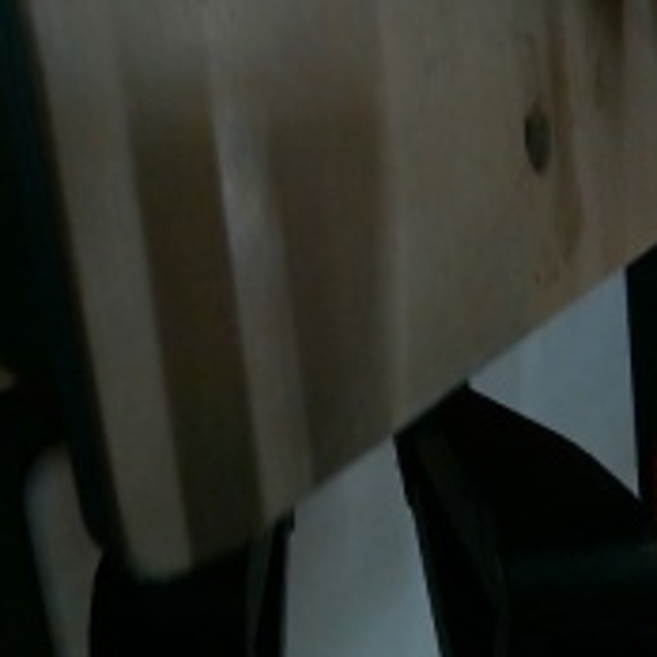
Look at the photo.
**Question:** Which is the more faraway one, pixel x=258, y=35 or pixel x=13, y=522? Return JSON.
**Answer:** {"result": "pixel x=13, y=522"}

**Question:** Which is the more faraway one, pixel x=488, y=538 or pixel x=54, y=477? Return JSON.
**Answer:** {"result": "pixel x=54, y=477"}

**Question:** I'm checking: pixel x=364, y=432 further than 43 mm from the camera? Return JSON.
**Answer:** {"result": true}

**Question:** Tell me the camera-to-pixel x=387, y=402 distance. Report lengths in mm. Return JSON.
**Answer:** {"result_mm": 67}

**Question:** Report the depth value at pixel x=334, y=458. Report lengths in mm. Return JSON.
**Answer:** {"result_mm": 62}

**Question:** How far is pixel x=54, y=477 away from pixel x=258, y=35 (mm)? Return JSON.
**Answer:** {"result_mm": 102}

